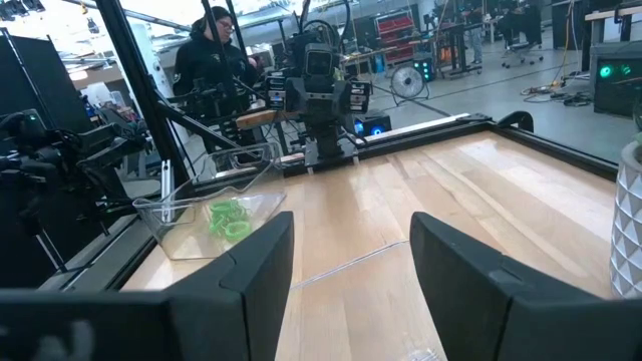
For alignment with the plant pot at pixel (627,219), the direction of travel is right.
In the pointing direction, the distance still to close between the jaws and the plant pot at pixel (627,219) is 0.122 meters.
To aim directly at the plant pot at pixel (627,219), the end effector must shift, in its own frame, down.
